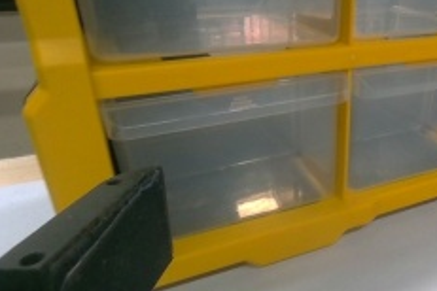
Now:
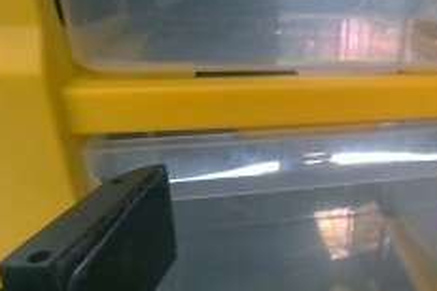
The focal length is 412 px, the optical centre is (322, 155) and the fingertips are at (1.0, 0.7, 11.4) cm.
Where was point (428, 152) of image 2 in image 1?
[309, 93]
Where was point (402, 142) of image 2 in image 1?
[292, 89]
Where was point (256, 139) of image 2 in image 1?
[204, 94]
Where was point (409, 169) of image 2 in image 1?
[299, 104]
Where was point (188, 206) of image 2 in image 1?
[168, 138]
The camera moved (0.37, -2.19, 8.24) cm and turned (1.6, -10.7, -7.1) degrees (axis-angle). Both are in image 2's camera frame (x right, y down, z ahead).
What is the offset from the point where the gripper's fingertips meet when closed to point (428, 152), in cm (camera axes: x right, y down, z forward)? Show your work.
Match in image 1: (309, 93)
Lens distortion: small
Without the rotation = (309, 93) rotated by (-1.6, 10.7, 7.1) degrees = (393, 108)
Shift in y = 108 − 152 = -44 px
Pixels from centre = 108 − 155 = -47 px
Depth = (focal length × move down − pixels from centre × move ahead) ÷ shift = (412 × (-2.19) − (-47) × 8.24) ÷ (-44) = (-902.28 − (-387.28)) ÷ (-44) = -515 ÷ (-44) = 11.7 cm
Right of the camera = (x − centre x) × depth ÷ focal length = (428 − 322) × 11.7 ÷ 412 = 3.0 cm
Down from the camera = (y − centre y) × depth ÷ focal length = (152 − 155) × 11.7 ÷ 412 = -0.1 cm
Offset = (right, down, depth) − fingertips = (3.0, -0.1, 11.7) − (1.0, 0.7, 11.4) = (2.0, -0.8, 0.3) cm
Between the fingers? maybe
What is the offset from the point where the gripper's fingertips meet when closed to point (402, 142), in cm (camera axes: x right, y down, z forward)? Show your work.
Match in image 1: (292, 89)
Lens distortion: small
Without the rotation = (292, 89) rotated by (-1.6, 10.7, 7.1) degrees = (377, 102)
Shift in y = 102 − 142 = -40 px
Pixels from centre = 102 − 155 = -53 px
Depth = (focal length × move down − pixels from centre × move ahead) ÷ shift = (412 × (-2.19) − (-53) × 8.24) ÷ (-40) = (-902.28 − (-436.72)) ÷ (-40) = -465.56 ÷ (-40) = 11.6 cm
Right of the camera = (x − centre x) × depth ÷ focal length = (402 − 322) × 11.6 ÷ 412 = 2.3 cm
Down from the camera = (y − centre y) × depth ÷ focal length = (142 − 155) × 11.6 ÷ 412 = -0.4 cm
Offset = (right, down, depth) − fingertips = (2.3, -0.4, 11.6) − (1.0, 0.7, 11.4) = (1.3, -1.1, 0.2) cm
Between the fingers? maybe
